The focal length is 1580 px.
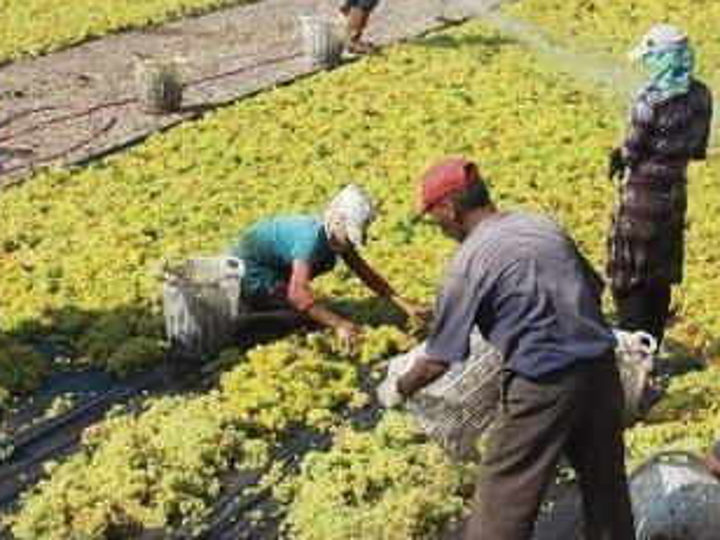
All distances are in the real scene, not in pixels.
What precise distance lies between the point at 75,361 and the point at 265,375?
3.90 feet

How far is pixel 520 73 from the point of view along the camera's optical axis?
1576cm

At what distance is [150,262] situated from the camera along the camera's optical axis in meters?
10.6

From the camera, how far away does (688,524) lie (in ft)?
23.1

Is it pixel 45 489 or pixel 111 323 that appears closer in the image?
pixel 45 489

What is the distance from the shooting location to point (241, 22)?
1798 centimetres

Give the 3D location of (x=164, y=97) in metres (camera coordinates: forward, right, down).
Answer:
(14.12, -1.73, -1.54)

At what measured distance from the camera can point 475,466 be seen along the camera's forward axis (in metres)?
7.97

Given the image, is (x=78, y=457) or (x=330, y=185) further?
(x=330, y=185)

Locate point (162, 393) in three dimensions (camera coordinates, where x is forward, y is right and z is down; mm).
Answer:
(8976, -1112, 698)

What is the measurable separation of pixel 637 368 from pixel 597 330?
6.34 ft

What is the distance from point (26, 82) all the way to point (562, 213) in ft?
19.5

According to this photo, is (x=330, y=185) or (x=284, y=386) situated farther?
(x=330, y=185)

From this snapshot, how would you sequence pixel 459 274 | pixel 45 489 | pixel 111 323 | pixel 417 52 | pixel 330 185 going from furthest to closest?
1. pixel 417 52
2. pixel 330 185
3. pixel 111 323
4. pixel 45 489
5. pixel 459 274

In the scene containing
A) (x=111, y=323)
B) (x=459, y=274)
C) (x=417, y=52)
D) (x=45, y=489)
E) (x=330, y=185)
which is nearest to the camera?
(x=459, y=274)

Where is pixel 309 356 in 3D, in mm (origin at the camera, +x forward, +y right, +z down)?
(9213, -291, 503)

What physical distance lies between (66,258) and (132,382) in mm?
1775

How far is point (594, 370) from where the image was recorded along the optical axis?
645 centimetres

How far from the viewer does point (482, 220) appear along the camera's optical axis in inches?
258

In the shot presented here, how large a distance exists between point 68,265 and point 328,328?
198 cm

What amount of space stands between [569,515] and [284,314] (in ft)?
8.34

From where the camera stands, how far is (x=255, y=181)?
1228 cm

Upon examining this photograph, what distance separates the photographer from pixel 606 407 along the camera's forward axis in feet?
21.5
